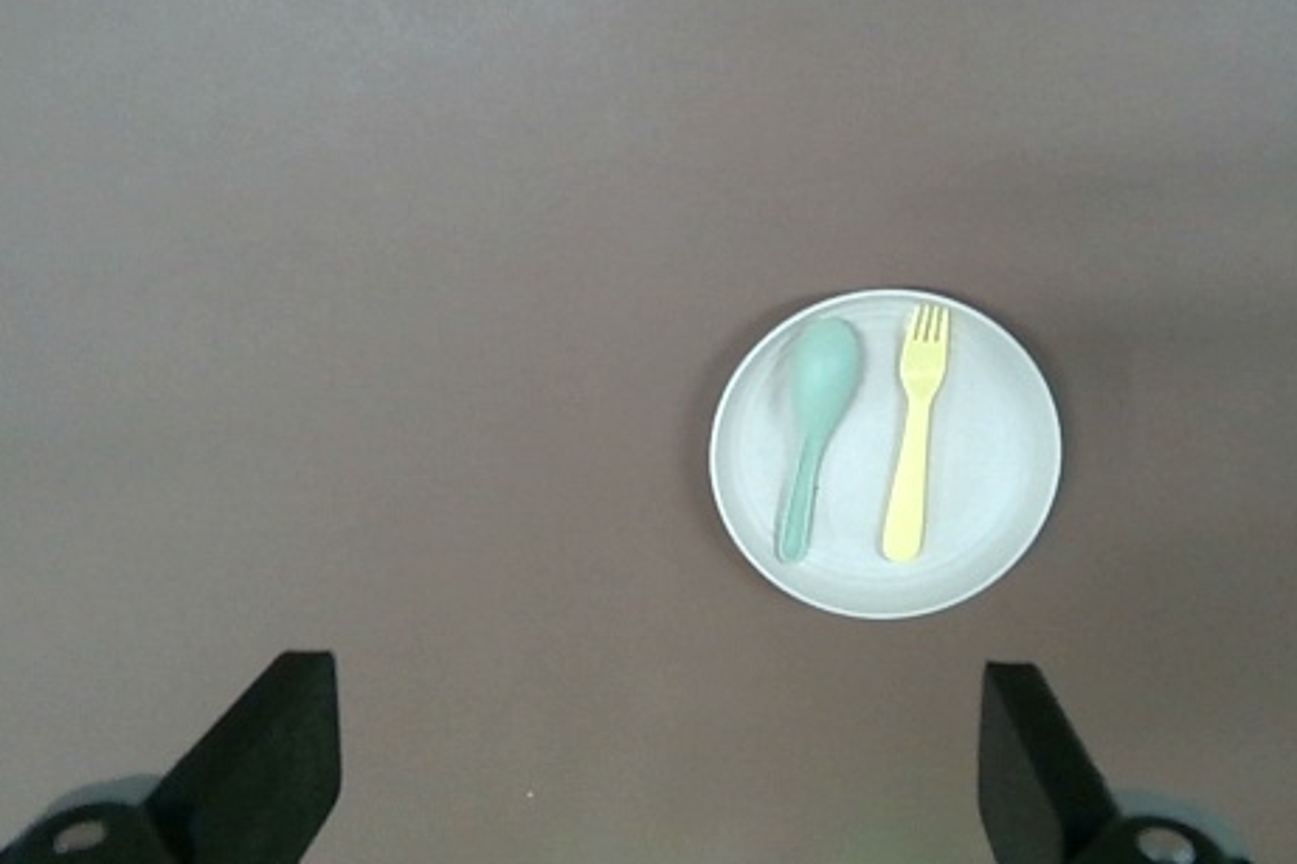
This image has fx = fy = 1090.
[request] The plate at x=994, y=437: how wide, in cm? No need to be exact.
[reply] 20cm
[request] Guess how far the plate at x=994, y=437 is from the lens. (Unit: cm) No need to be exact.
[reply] 64cm
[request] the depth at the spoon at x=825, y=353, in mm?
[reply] 618mm
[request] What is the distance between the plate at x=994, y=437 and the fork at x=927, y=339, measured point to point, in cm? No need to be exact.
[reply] 7cm
